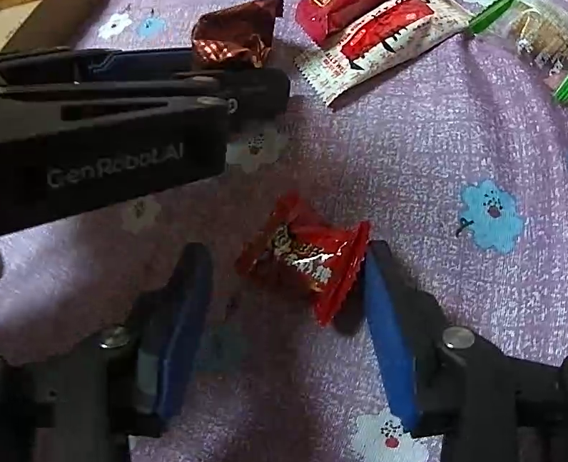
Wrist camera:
Which is closer to where the photo was taken from, pixel 1,240 or pixel 532,115?
Answer:
pixel 532,115
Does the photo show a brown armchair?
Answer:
No
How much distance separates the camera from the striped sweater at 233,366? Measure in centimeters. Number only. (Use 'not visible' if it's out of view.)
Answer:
not visible
the depth at the small red snack packet at 301,257? Measure in centimeters. Number only. (Use 'not visible' if it's out of view.)
Answer:
11.9
Give the pixel coordinates of a purple flowered tablecloth. (Use 'not visible' if it's out of view.)
Answer:
538,116
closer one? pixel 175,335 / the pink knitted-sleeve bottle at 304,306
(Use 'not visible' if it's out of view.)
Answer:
not visible
Which is farther out, pixel 84,293 or pixel 498,231?
Answer:
pixel 84,293
